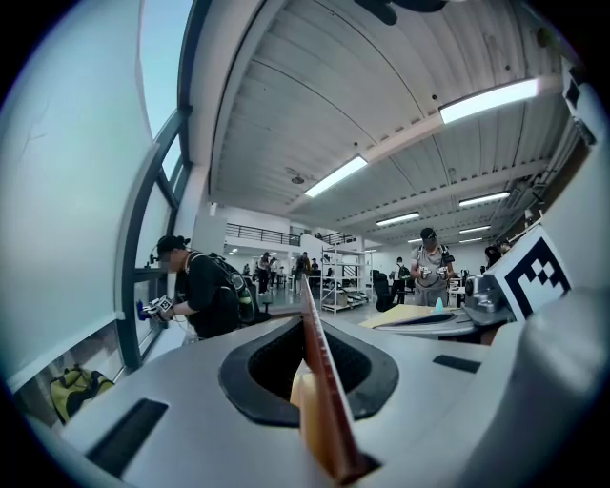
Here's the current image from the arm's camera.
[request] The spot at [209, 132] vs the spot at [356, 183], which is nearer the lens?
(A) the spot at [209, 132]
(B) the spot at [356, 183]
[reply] A
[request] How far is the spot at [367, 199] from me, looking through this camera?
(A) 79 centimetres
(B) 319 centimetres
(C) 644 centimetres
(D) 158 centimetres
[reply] B
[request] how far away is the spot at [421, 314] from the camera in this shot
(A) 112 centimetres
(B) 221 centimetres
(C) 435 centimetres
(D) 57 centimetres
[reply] A
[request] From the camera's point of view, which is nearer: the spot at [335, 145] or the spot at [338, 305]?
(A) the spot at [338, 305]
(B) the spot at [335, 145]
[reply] B
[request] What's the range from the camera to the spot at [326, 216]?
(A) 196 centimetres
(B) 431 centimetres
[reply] B
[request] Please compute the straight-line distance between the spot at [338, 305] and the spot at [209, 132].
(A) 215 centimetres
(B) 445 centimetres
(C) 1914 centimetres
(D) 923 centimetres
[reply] B
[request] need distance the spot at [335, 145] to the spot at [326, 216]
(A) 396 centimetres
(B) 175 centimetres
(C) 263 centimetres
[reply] C
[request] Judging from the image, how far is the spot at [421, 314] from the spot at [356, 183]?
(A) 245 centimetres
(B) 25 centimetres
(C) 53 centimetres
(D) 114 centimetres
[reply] A
